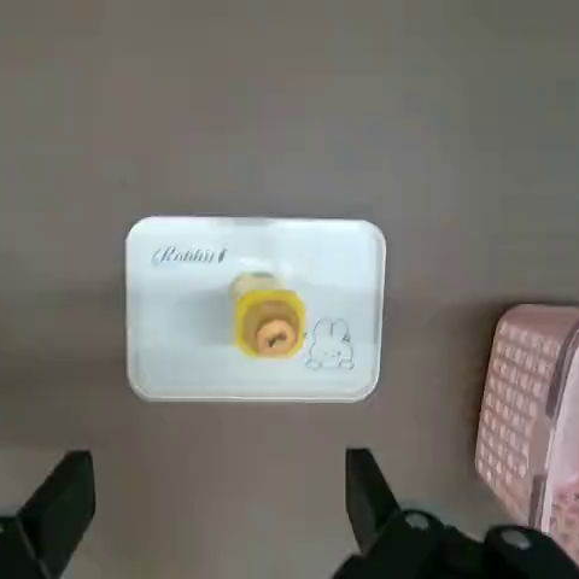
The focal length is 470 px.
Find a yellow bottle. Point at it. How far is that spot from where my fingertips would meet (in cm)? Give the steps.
Where the fingertips would meet: at (223, 455), depth ≈ 15.6 cm
Yellow bottle: at (269, 313), depth ≈ 37.3 cm
Ahead = object depth - fingertip depth = 37.3 - 15.6 = 21.7 cm
Right of the fingertips ≈ 2.5 cm
Down from the fingertips ≈ -3.8 cm
Straight-line distance = √(ahead² + right² + down²) = √(21.7² + 2.5² + (-3.8)²) = 22.2 cm
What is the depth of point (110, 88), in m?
0.535
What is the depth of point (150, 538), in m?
0.602
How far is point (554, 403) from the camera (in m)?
0.433
